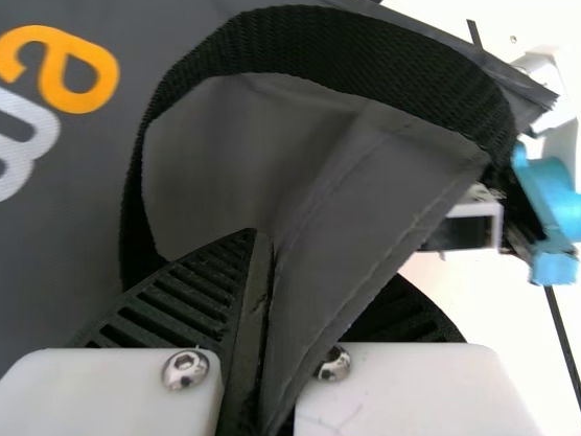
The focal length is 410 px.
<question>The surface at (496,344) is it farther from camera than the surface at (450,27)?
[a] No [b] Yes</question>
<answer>[a]</answer>
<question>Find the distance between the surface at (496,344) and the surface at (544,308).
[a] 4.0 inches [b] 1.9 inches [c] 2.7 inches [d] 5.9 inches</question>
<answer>[a]</answer>
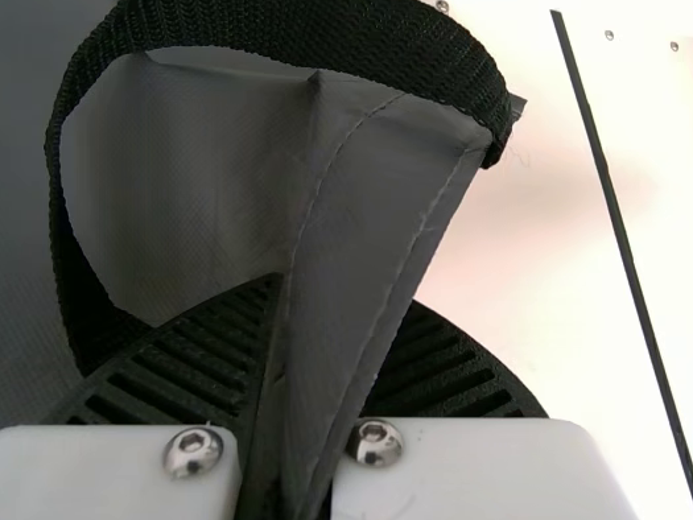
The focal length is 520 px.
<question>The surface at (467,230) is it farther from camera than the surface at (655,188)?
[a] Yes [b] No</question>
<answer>[b]</answer>
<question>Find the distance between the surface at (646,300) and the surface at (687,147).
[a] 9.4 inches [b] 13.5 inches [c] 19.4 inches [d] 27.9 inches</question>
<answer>[a]</answer>
